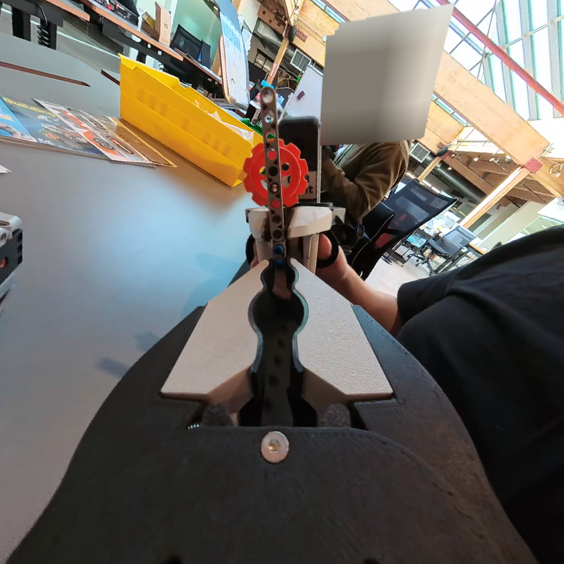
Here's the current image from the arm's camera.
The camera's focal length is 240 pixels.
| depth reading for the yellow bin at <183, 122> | 47.5 centimetres. |
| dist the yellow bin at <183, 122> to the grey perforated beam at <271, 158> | 47.5 centimetres. |
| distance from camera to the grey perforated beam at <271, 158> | 12.4 centimetres. |
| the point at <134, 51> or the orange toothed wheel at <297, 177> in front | The orange toothed wheel at <297, 177>. |
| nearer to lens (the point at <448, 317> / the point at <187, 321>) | The point at <187, 321>. |
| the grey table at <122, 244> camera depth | 24.4 centimetres. |
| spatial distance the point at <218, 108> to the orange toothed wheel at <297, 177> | 63.2 centimetres. |
